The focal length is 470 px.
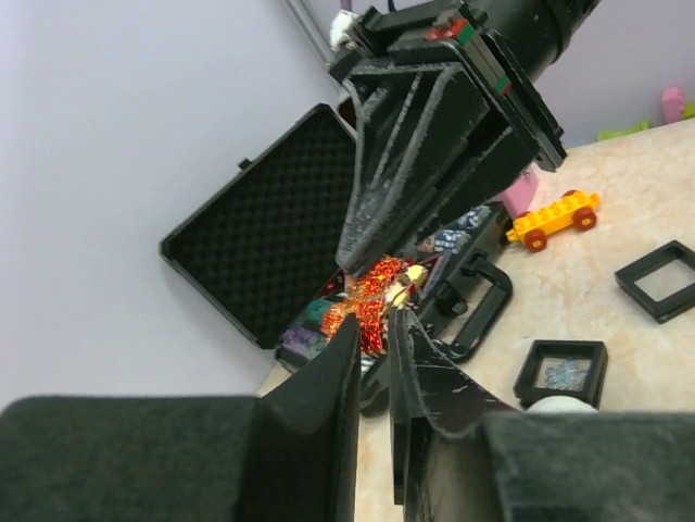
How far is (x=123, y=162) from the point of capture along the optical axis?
2.036 ft

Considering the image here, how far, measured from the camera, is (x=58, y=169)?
22.41 inches

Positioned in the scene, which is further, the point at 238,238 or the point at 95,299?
the point at 238,238

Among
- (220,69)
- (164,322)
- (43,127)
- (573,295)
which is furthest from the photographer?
(220,69)

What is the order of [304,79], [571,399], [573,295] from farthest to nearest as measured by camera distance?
1. [304,79]
2. [573,295]
3. [571,399]

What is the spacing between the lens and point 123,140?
24.48 inches

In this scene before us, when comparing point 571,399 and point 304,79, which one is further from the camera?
point 304,79

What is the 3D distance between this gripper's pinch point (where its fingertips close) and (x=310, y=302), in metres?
0.558

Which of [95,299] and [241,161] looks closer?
[95,299]

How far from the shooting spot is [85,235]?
58.3cm

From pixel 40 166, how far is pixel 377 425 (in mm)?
485

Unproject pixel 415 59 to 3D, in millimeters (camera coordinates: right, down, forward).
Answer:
(26, -77, 178)

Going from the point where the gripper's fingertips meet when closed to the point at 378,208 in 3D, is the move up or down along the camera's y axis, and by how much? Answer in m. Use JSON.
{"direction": "up", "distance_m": 0.039}

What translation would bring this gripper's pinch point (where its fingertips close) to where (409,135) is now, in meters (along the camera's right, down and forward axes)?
(0.013, -0.068, 0.032)

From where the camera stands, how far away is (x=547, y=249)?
0.579 m

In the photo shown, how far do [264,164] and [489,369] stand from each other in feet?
1.354

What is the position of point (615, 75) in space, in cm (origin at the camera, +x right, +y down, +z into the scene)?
(40.4, -27.9, 67.5)

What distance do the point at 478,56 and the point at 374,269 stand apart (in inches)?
3.23

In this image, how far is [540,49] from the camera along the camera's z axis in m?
0.189

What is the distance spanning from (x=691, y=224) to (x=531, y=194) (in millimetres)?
231

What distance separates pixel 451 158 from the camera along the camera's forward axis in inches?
6.50

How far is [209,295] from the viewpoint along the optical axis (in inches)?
25.33

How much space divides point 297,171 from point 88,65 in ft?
0.946

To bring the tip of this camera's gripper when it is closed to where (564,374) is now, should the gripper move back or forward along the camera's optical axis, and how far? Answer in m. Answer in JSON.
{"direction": "forward", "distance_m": 0.273}

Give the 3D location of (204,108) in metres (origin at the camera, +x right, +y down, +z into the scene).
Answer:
(-0.209, -0.224, 0.704)

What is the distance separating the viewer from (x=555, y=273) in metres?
0.541

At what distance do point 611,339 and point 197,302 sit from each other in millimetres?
523
